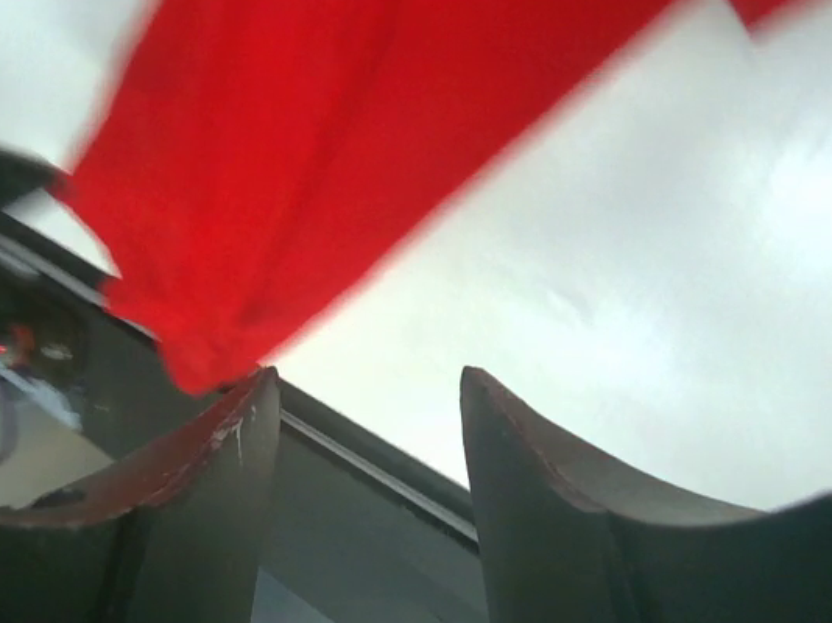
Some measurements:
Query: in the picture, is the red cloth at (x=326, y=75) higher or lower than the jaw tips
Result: Higher
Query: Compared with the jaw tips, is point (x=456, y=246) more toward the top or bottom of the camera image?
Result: Top
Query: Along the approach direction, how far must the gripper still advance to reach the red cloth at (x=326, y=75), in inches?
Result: 8.5 inches
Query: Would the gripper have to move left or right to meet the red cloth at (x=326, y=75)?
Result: Left
